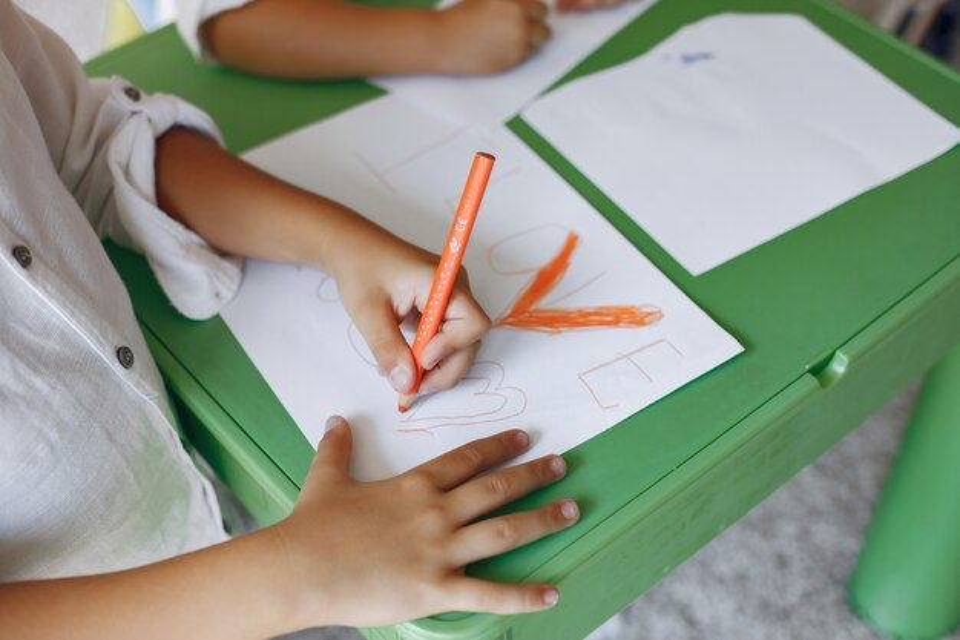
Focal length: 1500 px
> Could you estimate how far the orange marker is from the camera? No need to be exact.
29 inches
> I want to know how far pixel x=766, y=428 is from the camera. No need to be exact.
30 inches
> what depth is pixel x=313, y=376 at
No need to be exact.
31 inches
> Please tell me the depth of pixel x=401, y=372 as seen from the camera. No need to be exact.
30 inches
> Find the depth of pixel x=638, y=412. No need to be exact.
30 inches
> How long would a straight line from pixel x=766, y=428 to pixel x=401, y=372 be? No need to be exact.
7 inches
